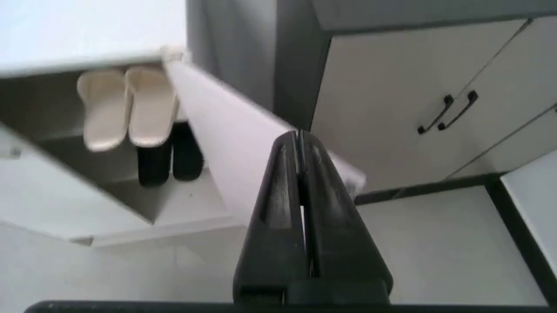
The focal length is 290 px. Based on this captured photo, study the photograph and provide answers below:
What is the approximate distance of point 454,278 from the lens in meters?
1.040

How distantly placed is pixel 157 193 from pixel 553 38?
1081 mm

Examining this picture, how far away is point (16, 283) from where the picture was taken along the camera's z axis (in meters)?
1.068

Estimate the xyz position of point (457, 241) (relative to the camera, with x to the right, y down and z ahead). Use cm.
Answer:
(70.7, 33.8, 110.0)

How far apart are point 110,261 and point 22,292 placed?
1.064ft

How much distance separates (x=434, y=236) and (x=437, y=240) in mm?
15

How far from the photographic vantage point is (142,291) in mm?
1044

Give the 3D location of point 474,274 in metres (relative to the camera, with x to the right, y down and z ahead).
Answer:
(0.738, 0.445, 1.045)

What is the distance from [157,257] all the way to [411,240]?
3.211 ft

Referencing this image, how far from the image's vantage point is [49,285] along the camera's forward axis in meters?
1.063

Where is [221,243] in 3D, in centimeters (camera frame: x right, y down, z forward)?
(-21.2, 34.5, 109.9)

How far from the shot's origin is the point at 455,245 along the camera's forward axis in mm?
1093

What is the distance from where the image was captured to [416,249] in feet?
3.578

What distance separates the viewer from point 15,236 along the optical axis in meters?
1.150

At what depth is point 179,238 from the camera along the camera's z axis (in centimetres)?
109.9

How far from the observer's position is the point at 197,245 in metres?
1.094

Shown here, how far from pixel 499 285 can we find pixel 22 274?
1.790 metres

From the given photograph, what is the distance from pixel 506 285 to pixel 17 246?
1877mm
